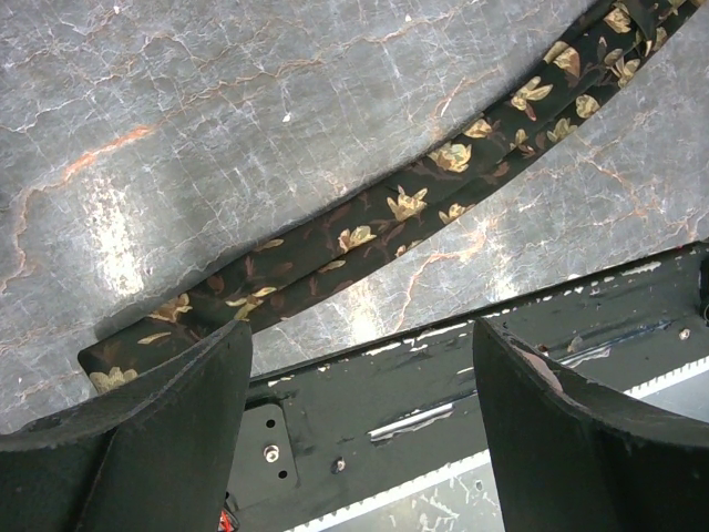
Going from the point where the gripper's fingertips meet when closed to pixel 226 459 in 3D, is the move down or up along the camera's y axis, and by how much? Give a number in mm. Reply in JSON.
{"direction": "down", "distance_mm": 29}

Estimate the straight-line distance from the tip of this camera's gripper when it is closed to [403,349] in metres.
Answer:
0.214

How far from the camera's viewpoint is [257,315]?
30.3 cm

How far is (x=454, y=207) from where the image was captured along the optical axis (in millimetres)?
340

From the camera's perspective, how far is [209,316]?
0.291m

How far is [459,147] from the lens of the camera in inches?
12.97

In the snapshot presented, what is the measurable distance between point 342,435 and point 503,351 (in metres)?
0.262

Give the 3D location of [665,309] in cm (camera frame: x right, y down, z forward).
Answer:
(29.1, 4.1, 43.8)

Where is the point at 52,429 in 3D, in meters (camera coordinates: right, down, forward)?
(-0.043, 0.023, 0.069)

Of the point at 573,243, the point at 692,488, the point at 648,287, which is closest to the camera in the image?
the point at 692,488

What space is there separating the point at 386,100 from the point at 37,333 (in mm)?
256

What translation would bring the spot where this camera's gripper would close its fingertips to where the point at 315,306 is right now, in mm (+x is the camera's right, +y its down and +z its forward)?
(-28, 9, 179)

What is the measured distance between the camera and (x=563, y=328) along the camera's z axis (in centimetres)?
40.3

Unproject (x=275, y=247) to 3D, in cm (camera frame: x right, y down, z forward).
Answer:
(-4.9, -1.1, 30.2)

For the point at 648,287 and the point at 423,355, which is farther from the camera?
the point at 648,287

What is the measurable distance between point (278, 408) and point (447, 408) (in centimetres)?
13.4

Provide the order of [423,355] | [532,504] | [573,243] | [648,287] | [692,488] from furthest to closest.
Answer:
1. [648,287]
2. [573,243]
3. [423,355]
4. [532,504]
5. [692,488]

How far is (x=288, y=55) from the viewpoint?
0.295 meters

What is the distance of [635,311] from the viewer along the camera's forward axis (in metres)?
0.427

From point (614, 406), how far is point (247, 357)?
0.098 meters

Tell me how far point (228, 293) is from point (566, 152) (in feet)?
0.913

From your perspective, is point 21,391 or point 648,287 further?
point 648,287

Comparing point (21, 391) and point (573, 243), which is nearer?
point (21, 391)

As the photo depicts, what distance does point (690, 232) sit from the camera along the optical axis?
43.4 centimetres

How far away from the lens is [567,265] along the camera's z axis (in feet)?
1.289

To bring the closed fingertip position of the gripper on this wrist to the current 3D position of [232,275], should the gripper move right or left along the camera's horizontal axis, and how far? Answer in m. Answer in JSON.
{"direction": "left", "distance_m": 0.076}
